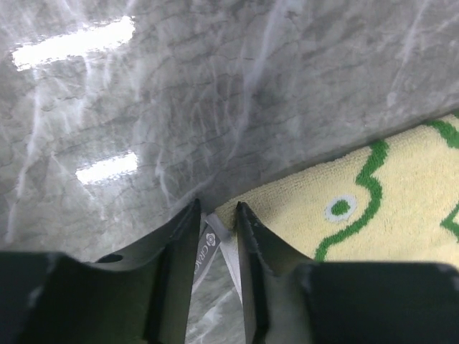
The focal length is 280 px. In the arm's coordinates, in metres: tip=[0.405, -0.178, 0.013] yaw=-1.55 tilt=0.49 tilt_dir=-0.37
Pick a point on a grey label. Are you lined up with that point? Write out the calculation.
Grey label: pixel (209, 241)
Going straight down, the gripper lands at: (216, 202)
Gap right in the picture: about -0.004 m
Gap up in the picture: about -0.025 m
Picture right, in the arm's axes = (cos(yaw), sin(yaw)) = (cos(-1.55), sin(-1.55)) = (0.021, -1.000)
Picture up, in the arm's axes = (-sin(yaw), cos(yaw)) = (1.000, 0.021)
Move = gap right * picture right + gap up * picture up = -0.004 * (0.021, -1.000) + (-0.025) * (1.000, 0.021) = (-0.025, 0.003) m
New position = tip + move = (0.405, -0.178) + (-0.025, 0.003) = (0.380, -0.175) m
Length of the move = sqrt((-0.025)^2 + 0.003^2) = 0.025 m
Lined up (within 0.02 m)? 0.025 >= 0.02, so no
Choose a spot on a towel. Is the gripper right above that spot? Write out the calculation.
Towel: pixel (383, 202)
Going straight down, the gripper lands at: (216, 202)
Gap right in the picture: about 0.098 m
Gap up in the picture: about -0.004 m
Picture right, in the arm's axes = (cos(yaw), sin(yaw)) = (cos(-1.55), sin(-1.55)) = (0.021, -1.000)
Picture up, in the arm's axes = (-sin(yaw), cos(yaw)) = (1.000, 0.021)
Move = gap right * picture right + gap up * picture up = 0.098 * (0.021, -1.000) + (-0.004) * (1.000, 0.021) = (-0.002, -0.098) m
New position = tip + move = (0.405, -0.178) + (-0.002, -0.098) = (0.403, -0.276) m
Length of the move = sqrt((-0.002)^2 + (-0.098)^2) = 0.098 m
Lined up (within 0.02 m)? 0.098 >= 0.02, so no
